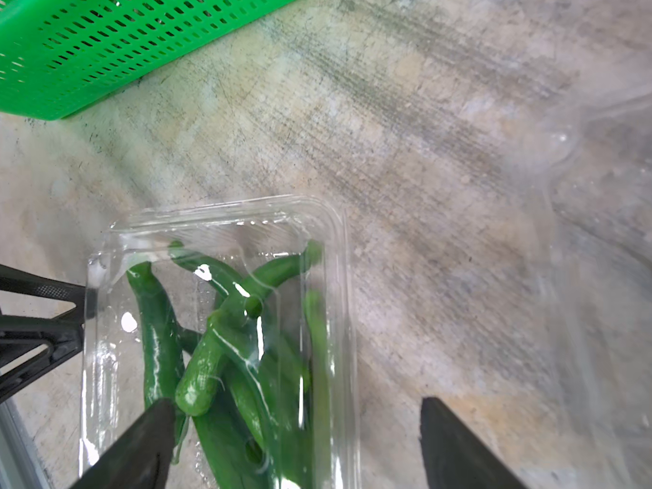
How far is point x=111, y=66 from where the picture was taken? (in centimeters)
Around 20.7 centimetres.
Answer this for the image: point x=628, y=376 closer to the camera than point x=287, y=182?
Yes.
In three-dimensional space, how far apart are point x=195, y=484 and point x=317, y=215? (in centimeters)
Around 17.6 centimetres.
Identify the one closer to the camera: point x=375, y=476 or point x=195, y=484.
Point x=375, y=476.
From the camera, how far is point x=317, y=215? (in centimeters)
Around 18.6 centimetres.
Depth of point x=519, y=470 from the viewer? (in centimeters)
Around 15.1 centimetres.
